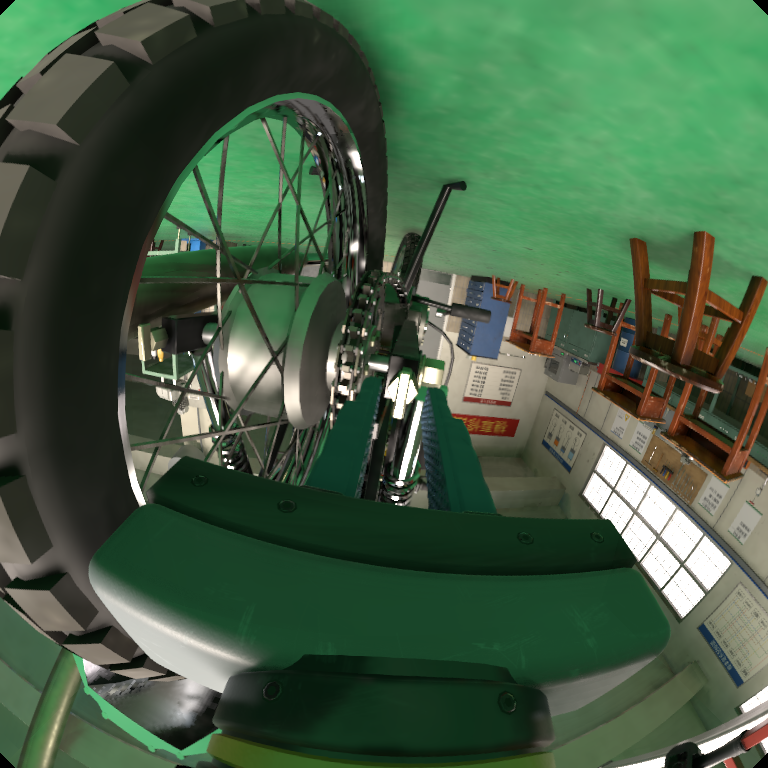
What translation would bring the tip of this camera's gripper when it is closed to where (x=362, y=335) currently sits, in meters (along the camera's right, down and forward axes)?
(-0.026, -0.043, 0.009)

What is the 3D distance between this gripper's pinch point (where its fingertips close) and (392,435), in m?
0.382

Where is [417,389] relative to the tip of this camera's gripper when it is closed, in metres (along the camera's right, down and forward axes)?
(0.012, -0.006, 0.016)

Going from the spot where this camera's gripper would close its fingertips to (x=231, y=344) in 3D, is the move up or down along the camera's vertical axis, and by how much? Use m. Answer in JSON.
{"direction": "up", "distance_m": 0.042}

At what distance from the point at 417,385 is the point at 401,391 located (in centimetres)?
2.4

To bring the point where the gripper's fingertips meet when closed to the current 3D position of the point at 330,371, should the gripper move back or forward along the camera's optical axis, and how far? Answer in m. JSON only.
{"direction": "forward", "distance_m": 0.062}

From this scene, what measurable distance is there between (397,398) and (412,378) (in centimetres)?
1.9

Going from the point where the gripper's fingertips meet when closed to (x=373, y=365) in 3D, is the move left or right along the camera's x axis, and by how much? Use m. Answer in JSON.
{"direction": "left", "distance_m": 0.021}

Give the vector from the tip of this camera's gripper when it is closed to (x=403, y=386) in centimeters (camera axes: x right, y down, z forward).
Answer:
(0.1, -0.8, 0.1)

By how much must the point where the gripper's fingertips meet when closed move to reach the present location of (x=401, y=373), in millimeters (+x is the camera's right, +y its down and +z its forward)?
(0, -17, -1)

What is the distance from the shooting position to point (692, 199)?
241 mm

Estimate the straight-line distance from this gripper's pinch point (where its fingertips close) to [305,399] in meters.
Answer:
0.089

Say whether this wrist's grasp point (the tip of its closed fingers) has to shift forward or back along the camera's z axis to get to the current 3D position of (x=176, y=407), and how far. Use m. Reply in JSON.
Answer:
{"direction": "back", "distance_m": 0.043}

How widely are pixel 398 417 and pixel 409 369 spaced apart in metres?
0.033

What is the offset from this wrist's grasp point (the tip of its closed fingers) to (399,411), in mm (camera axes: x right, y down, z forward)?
(-1, 8, 7)

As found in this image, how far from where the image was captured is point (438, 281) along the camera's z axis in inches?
211.25

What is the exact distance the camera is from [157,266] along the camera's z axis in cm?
26.5

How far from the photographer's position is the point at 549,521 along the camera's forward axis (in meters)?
0.075

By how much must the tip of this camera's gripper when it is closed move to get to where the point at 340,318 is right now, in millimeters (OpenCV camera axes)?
(-53, -72, 89)

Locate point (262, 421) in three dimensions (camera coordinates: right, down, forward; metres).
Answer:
(-2.659, 0.821, 6.651)
